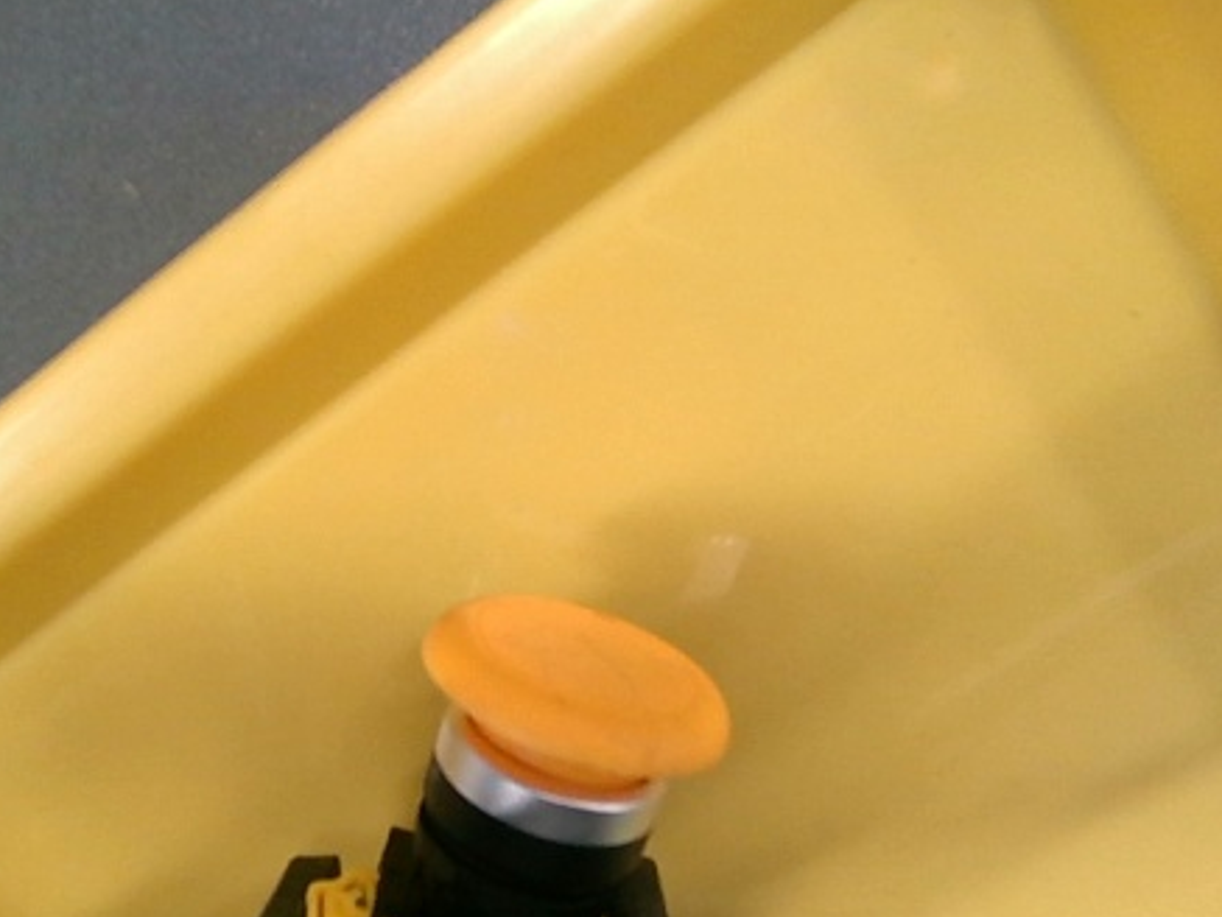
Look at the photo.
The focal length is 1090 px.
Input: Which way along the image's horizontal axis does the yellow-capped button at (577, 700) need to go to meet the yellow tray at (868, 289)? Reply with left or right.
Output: right
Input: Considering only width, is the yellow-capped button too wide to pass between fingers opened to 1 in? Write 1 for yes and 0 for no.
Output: 1
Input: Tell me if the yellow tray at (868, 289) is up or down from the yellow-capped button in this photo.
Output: up
